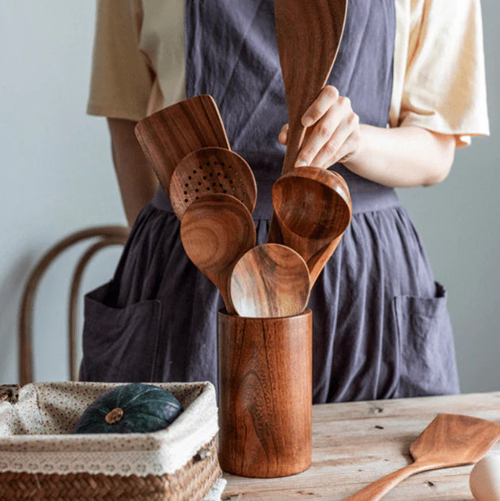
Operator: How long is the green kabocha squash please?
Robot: 10.7 centimeters.
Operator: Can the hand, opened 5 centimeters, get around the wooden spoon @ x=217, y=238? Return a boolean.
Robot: False
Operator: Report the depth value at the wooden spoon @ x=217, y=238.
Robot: 115.1 centimeters.
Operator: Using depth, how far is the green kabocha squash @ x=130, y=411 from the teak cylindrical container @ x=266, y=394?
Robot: 17.0 centimeters.
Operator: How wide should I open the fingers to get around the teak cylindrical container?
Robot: 10.1 centimeters.
